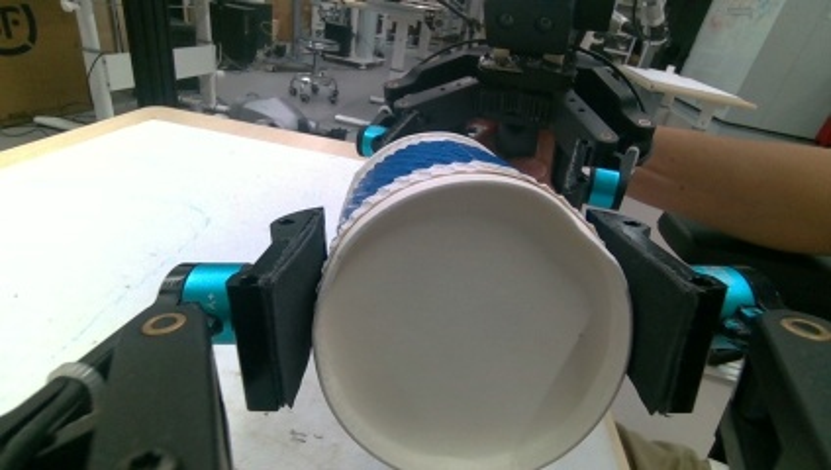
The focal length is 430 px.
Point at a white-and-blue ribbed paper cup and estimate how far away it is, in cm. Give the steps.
Pixel: (469, 314)
Opposite edges: (314, 323), (630, 323)
Size in pixels = 630 - 314 = 316 px
Actual size ≈ 6.0 cm
Distance = focal length × actual size / size in pixels = 430 × 6.0 / 316 = 8.2 cm
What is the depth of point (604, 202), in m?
0.170
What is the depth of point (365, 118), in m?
3.024
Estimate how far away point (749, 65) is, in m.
4.348
